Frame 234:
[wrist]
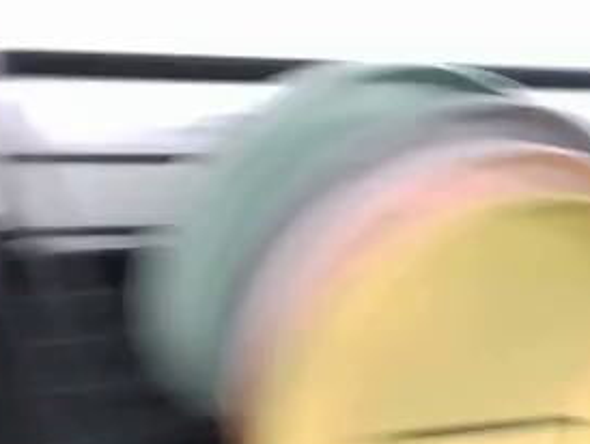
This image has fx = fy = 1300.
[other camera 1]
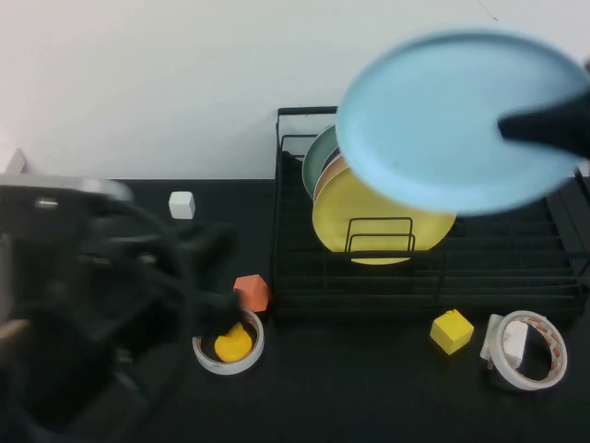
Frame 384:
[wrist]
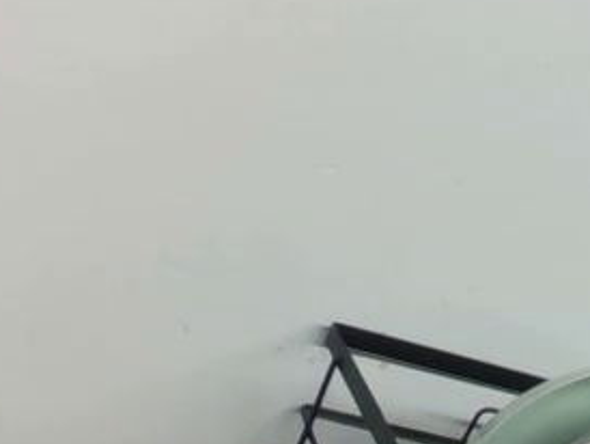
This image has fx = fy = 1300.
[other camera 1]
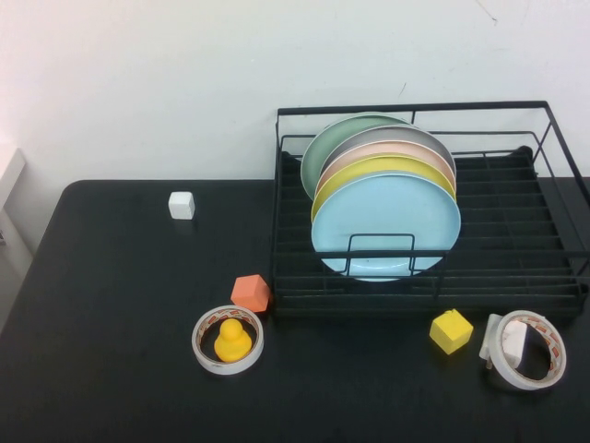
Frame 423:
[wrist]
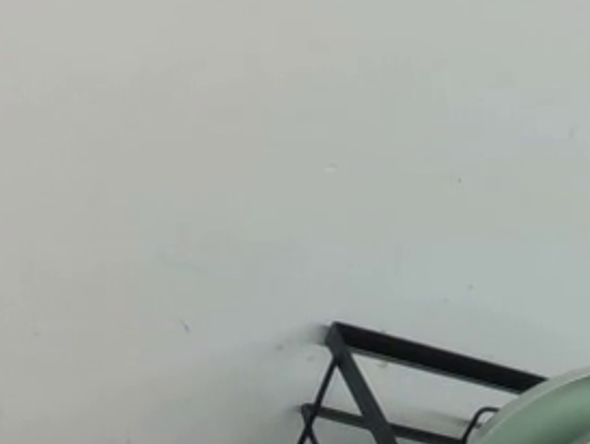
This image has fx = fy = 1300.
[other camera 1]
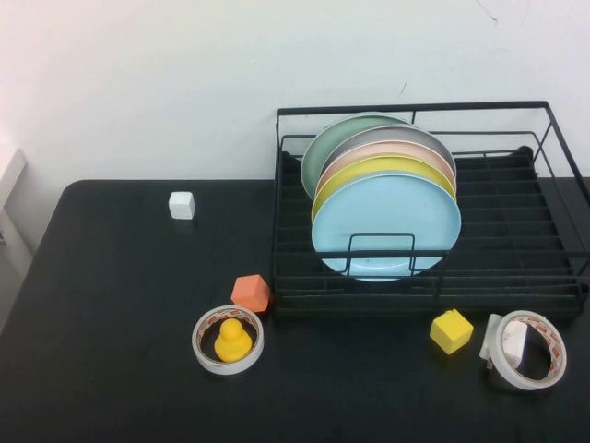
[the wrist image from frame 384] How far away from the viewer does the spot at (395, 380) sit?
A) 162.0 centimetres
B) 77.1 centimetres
B
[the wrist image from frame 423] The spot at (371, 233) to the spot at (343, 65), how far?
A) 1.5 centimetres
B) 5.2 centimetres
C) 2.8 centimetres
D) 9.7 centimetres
D
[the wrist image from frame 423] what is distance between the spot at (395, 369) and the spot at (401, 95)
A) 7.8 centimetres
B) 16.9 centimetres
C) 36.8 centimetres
B
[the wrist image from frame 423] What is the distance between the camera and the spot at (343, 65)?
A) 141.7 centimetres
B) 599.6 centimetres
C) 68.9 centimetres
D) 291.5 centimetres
C
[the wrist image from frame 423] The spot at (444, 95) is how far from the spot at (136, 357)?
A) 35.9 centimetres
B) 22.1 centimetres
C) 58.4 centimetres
B
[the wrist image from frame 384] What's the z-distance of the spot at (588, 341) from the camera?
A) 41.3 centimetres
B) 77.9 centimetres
B
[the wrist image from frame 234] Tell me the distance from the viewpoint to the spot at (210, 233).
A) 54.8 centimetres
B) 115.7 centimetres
A
